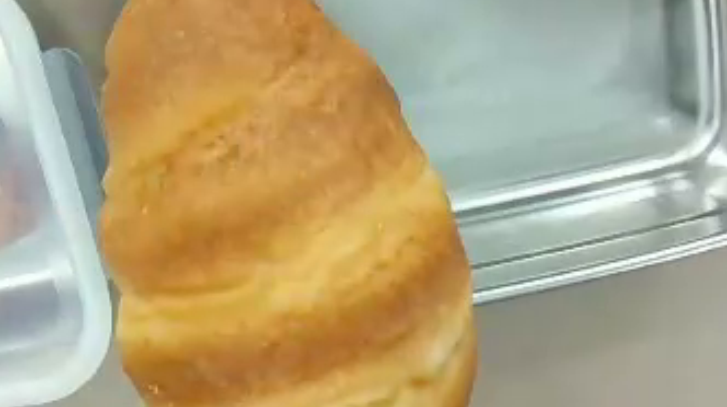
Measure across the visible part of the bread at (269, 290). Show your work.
Real span ≈ 4.6 cm
Endpoints: (121, 315), (464, 259)
Span in pixels = √((464 - 121)² + (315 - 259)²) = 348 px
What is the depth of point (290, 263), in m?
0.094
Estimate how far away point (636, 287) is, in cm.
29.2
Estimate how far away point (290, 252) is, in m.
0.094
